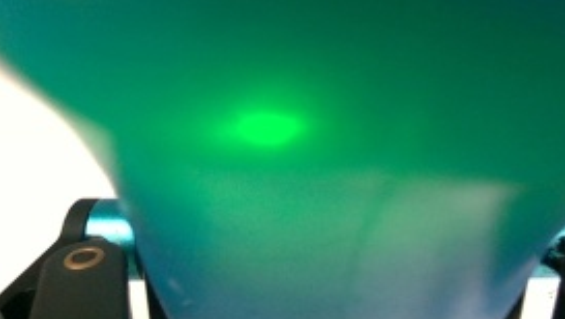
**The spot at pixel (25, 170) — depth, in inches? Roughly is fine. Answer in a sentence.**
I'd say 8 inches.

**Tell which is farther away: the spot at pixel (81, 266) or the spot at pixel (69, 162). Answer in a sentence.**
That would be the spot at pixel (69, 162).

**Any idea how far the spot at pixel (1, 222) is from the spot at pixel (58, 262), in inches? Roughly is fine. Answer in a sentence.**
They're about 6 inches apart.

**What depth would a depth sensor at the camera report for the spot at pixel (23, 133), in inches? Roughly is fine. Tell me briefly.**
9 inches from the camera.

